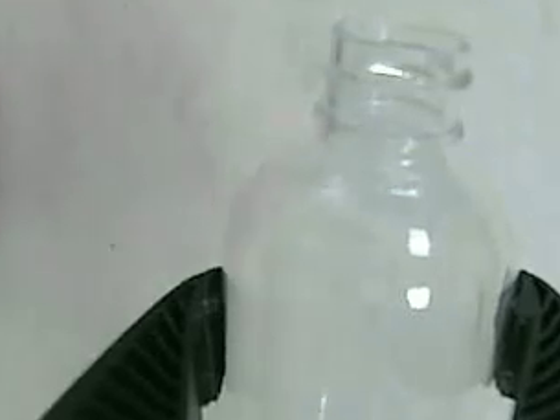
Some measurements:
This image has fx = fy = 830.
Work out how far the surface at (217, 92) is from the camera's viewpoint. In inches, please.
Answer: 8.4 inches.
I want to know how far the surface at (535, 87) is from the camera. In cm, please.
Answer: 21.6 centimeters.
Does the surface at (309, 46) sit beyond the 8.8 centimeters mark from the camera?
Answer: Yes.
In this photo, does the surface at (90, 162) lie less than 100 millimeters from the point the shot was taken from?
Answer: No.
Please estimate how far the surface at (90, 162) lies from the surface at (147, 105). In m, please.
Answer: 0.020 meters.
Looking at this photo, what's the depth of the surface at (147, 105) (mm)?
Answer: 214 millimeters.
